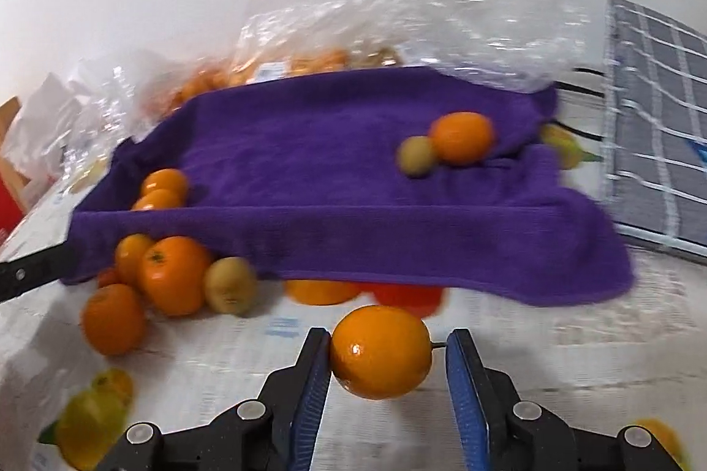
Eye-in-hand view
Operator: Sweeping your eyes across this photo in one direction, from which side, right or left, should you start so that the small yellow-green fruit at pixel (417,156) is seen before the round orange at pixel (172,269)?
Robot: Right.
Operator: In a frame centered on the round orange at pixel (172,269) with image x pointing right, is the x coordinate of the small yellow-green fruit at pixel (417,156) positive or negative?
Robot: Positive.
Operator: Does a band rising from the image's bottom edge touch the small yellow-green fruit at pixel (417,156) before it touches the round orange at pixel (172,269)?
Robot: No.
